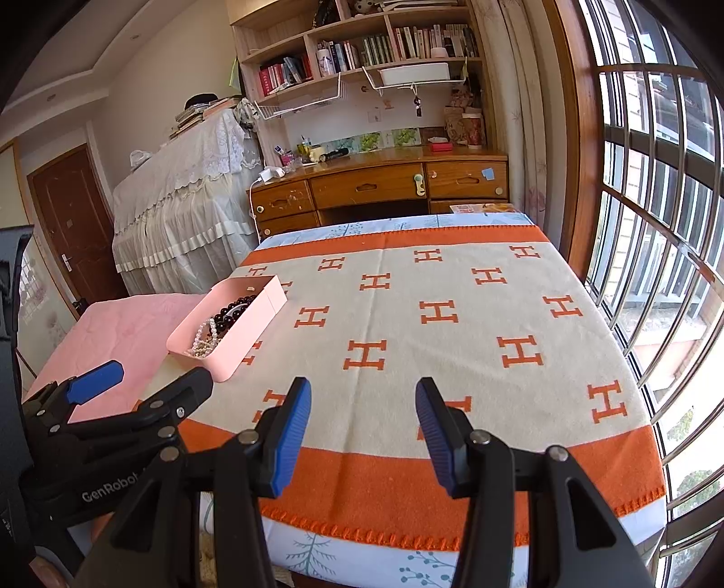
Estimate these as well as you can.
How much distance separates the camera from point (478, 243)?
460 mm from the camera.
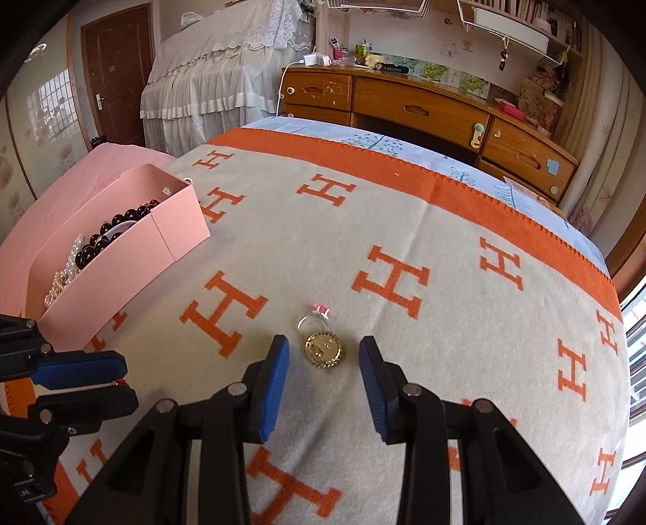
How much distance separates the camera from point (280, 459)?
92 mm from the camera.
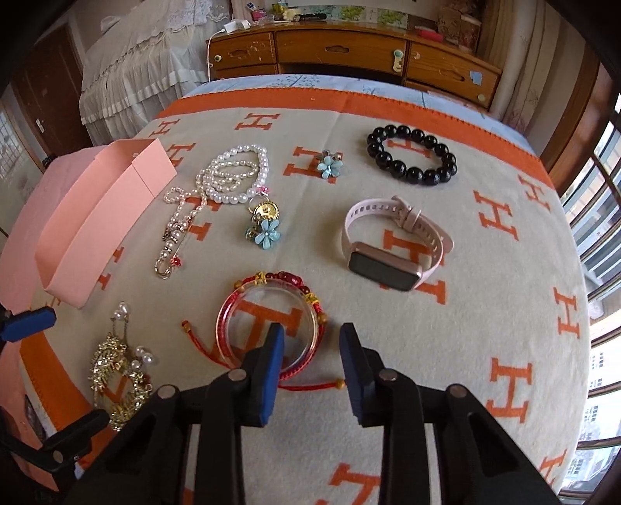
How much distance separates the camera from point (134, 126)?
977 mm from the camera.
